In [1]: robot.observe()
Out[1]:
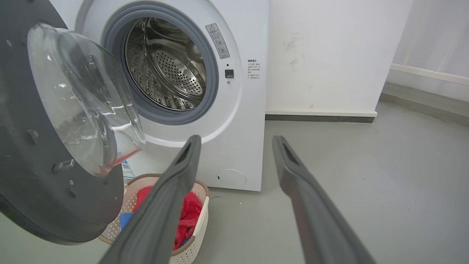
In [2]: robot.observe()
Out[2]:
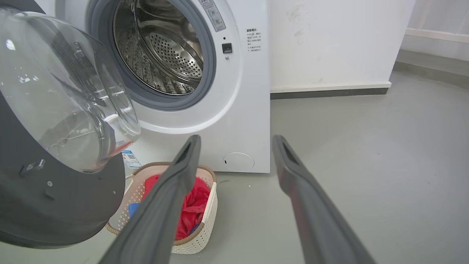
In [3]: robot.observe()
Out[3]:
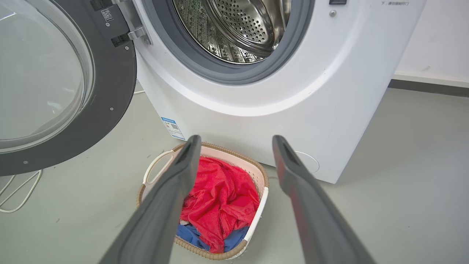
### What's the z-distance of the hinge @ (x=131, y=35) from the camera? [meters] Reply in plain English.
Approximately 0.405 m.

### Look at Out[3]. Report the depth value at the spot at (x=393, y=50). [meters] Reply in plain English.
Around 0.237 m.

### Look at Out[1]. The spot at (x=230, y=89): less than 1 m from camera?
Yes

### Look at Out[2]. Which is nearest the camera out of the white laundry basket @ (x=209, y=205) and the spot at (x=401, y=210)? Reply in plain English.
The white laundry basket @ (x=209, y=205) is in front.

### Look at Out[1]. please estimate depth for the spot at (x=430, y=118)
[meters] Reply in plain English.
Depth: 1.076 m.

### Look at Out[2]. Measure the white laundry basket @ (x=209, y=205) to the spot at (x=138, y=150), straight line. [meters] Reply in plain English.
The distance is about 0.398 m.

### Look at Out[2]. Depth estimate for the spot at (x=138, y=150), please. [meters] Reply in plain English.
That's 0.689 m.

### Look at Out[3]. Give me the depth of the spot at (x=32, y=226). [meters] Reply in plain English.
The depth is 0.591 m.

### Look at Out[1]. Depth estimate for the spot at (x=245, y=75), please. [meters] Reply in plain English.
Its depth is about 0.449 m.

